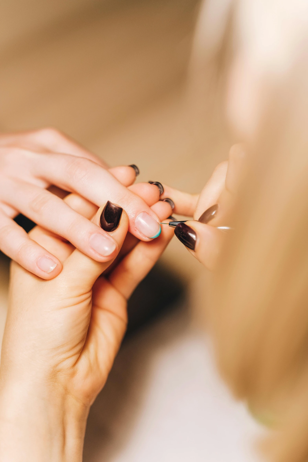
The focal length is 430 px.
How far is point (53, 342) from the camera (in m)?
0.22
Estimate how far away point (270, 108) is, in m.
0.15
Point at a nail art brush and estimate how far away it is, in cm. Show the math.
Location: (177, 222)
Endpoints: (159, 223), (232, 228)
Span in pixels = √((232 - 159)² + (228 - 223)²) = 73 px
Physical span ≈ 4.0 cm
Depth = focal length · physical span / span in pixels = 430 · 4.0 / 73 = 23.6 cm
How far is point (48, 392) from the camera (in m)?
0.22
